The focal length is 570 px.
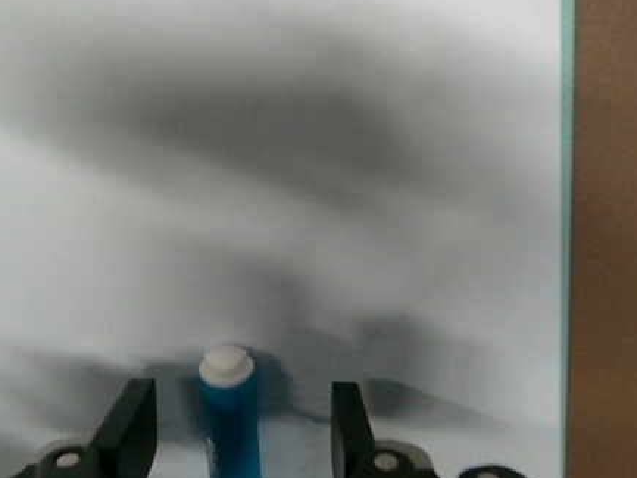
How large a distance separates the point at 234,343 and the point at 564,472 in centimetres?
11.0

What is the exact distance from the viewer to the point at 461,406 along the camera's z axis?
0.568 ft

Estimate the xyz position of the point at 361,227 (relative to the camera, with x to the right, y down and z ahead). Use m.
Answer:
(0.011, -0.003, 0.154)

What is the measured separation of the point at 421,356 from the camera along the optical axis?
0.167m

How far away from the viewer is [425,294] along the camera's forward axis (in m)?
0.161

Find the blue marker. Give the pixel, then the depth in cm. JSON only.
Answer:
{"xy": [231, 441], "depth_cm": 16.1}

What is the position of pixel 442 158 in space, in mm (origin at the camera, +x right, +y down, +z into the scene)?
(32, -21, 148)

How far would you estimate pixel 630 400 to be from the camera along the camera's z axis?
17.5 centimetres

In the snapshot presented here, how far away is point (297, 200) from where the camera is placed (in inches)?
5.94

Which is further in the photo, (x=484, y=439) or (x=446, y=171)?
(x=484, y=439)

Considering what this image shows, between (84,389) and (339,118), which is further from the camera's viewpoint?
(84,389)

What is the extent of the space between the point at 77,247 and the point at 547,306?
0.131 m

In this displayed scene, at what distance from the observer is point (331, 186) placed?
0.150m

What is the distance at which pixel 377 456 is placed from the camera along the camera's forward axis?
0.121 meters

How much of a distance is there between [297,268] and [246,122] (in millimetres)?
42

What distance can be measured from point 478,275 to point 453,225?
0.054 feet

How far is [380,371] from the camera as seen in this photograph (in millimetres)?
168
